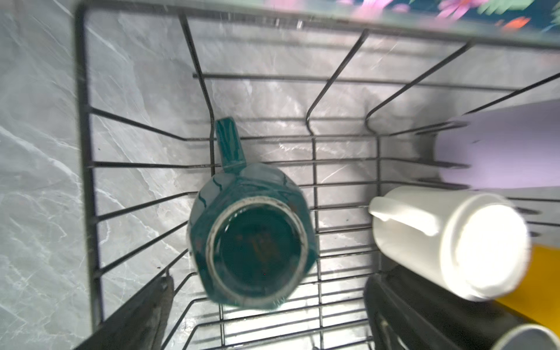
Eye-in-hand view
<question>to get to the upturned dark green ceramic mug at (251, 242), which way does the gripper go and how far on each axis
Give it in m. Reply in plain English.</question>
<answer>In the end effector's own frame, reaching the upturned dark green ceramic mug at (251, 242) takes a move of 0.007 m left, 0.022 m up and 0.007 m forward.</answer>
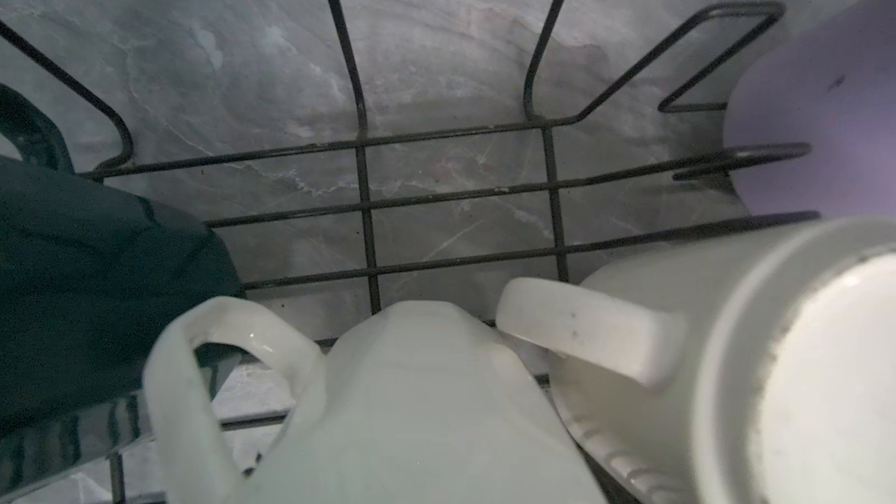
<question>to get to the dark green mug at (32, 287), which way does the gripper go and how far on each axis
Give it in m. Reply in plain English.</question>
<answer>In the end effector's own frame, reaching the dark green mug at (32, 287) takes a move of 0.078 m left, 0.053 m up and 0.005 m forward.</answer>
